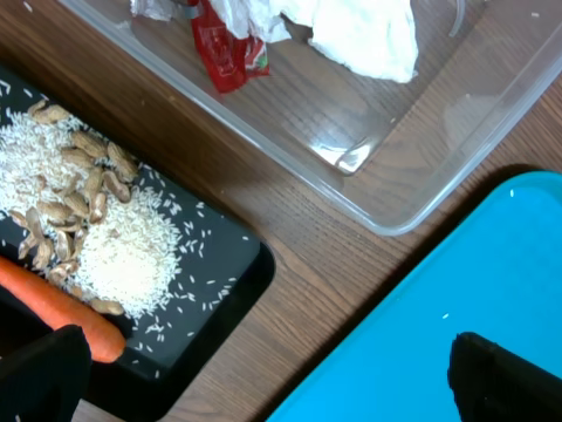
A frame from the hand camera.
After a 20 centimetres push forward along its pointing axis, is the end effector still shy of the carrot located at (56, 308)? No
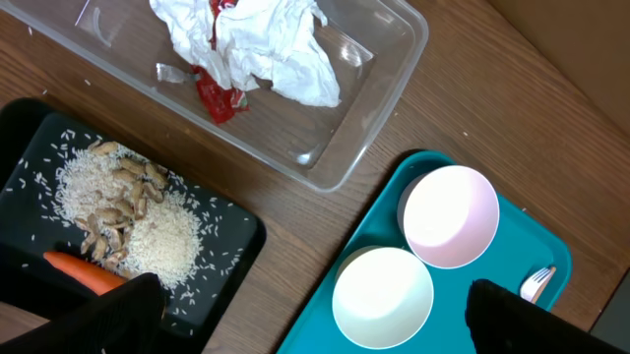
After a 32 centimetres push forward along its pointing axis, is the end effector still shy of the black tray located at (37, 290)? No
